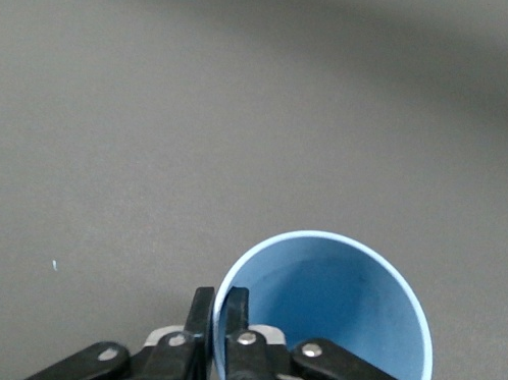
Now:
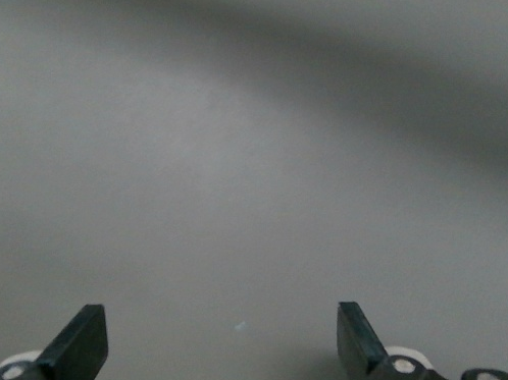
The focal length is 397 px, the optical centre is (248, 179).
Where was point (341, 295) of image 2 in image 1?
[216, 229]
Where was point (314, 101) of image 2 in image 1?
[226, 18]
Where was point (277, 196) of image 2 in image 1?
[159, 101]
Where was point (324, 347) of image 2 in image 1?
[176, 304]
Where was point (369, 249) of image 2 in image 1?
[267, 172]
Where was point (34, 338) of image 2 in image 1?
out of view
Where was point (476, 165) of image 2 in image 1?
[410, 95]
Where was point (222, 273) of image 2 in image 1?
[55, 183]
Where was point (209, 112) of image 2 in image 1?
[104, 16]
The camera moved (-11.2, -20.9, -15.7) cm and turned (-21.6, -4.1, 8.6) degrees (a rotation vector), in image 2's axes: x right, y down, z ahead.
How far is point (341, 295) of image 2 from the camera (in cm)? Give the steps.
Match in image 1: (216, 229)
Lens distortion: small
Corrected for the turn = (216, 229) rotated by (21.6, 4.1, -8.6) degrees = (241, 80)
Disparity in y = 80 - 295 = -215 px
Pixels from centre = 80 - 179 = -99 px
Depth = (focal length * move down - pixels from centre * move ahead) / disparity = (397 * (-20.9) - (-99) * (-15.7)) / (-215) = (-8297.3 - 1554.3) / (-215) = -9851.6 / (-215) = 45.8 cm
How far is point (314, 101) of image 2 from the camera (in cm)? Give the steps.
Match in image 1: (226, 18)
Lens distortion: small
Corrected for the turn = (226, 18) rotated by (21.6, 4.1, -8.6) degrees = (209, -193)
Disparity in y = -193 - 101 = -294 px
Pixels from centre = -193 - 179 = -372 px
Depth = (focal length * move down - pixels from centre * move ahead) / disparity = (397 * (-20.9) - (-372) * (-15.7)) / (-294) = (-8297.3 - 5840.4) / (-294) = -14137.7 / (-294) = 48.1 cm
